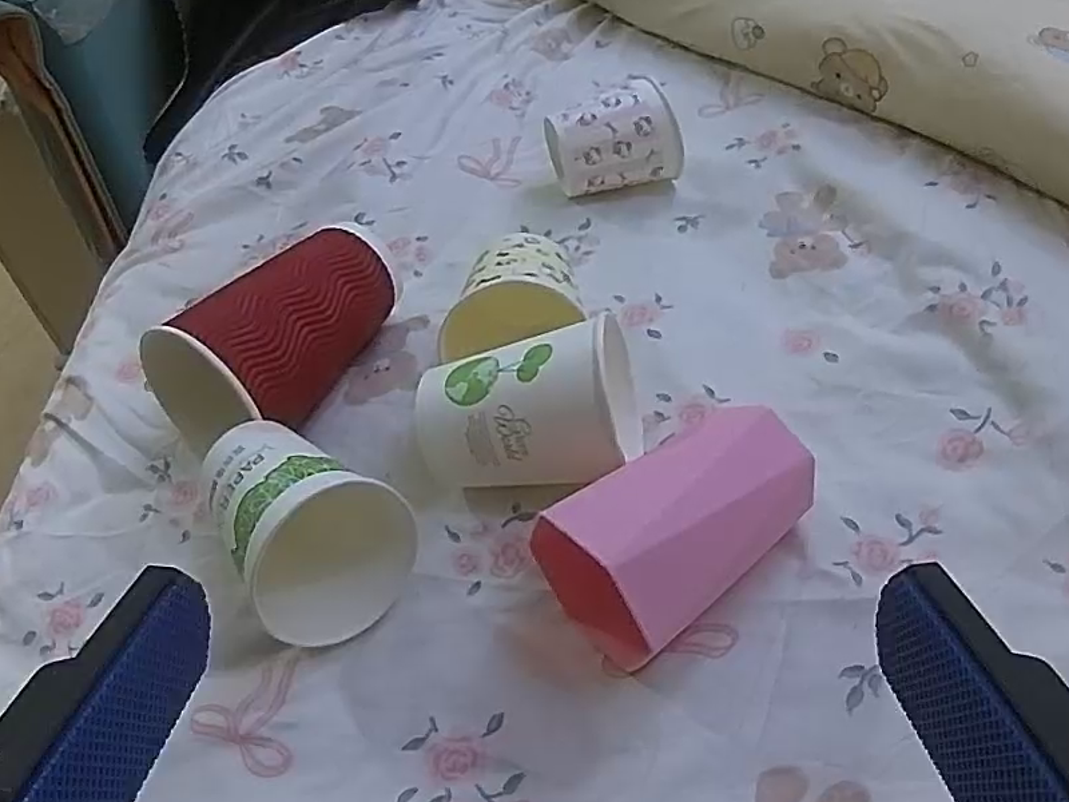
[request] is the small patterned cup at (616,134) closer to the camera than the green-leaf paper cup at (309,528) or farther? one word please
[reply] Farther.
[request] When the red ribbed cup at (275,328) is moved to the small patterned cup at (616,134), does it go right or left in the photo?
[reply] Right.
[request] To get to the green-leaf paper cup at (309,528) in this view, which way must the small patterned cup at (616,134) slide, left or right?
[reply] Left.
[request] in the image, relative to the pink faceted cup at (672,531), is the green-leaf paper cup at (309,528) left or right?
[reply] Left.
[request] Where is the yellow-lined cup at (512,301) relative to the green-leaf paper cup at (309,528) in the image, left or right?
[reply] Right.
